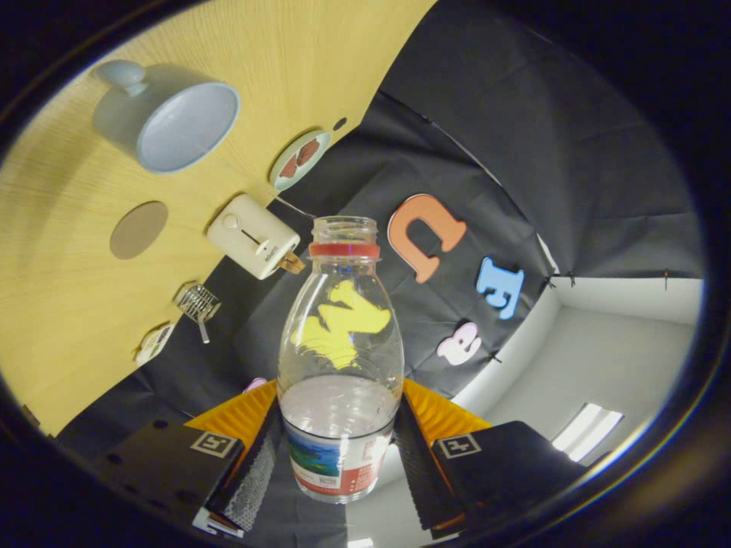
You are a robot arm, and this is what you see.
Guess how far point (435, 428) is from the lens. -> 0.084 m
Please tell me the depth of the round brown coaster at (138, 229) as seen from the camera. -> 0.246 m
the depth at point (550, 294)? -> 1.396 m
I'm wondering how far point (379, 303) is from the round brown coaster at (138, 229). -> 0.374 m
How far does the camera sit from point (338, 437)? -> 0.087 m
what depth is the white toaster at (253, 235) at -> 0.452 m
